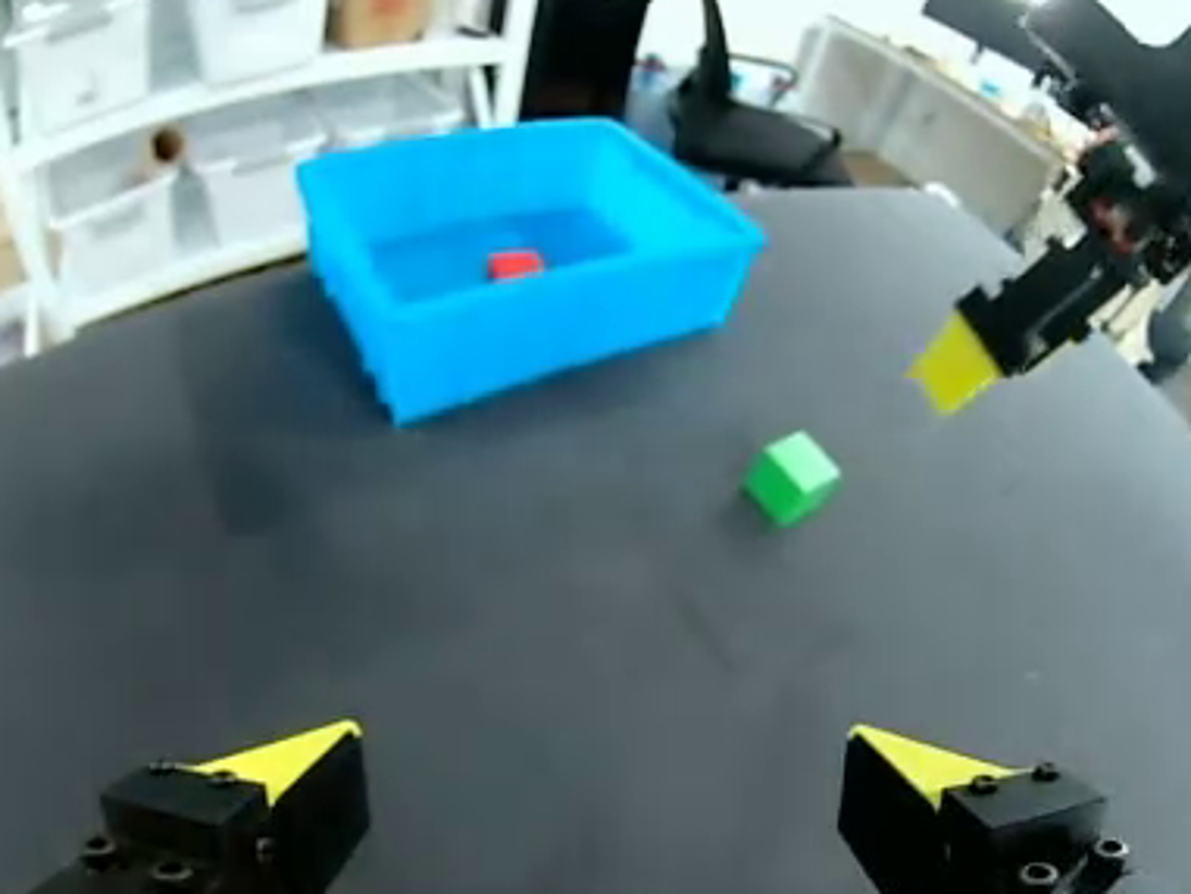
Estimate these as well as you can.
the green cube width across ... 0.044m
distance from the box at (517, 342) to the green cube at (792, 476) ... 0.146m
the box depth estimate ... 0.312m
